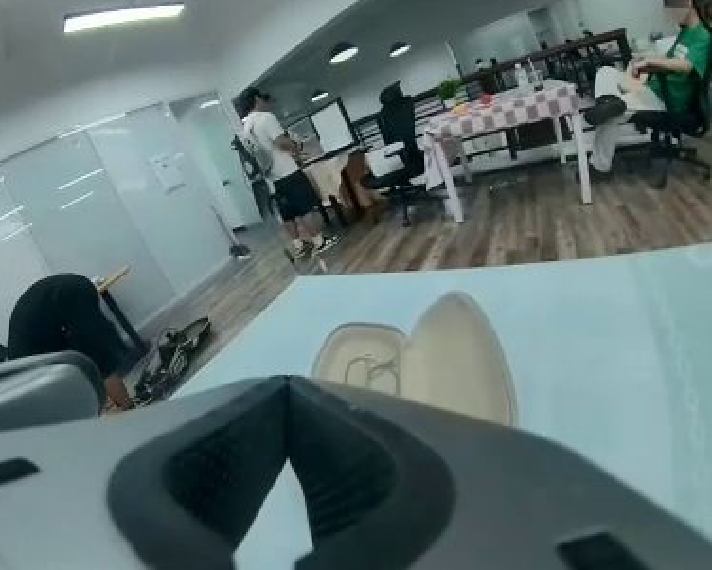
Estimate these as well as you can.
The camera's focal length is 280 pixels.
Along the viewing axis, pixel (243,267) lies beyond pixel (167,317) by 51 centimeters.
Measured point to point, pixel (167,317) and pixel (160,27) are 389 centimeters apart.
The estimated depth of pixel (35,203) from the camera is 160 centimeters.
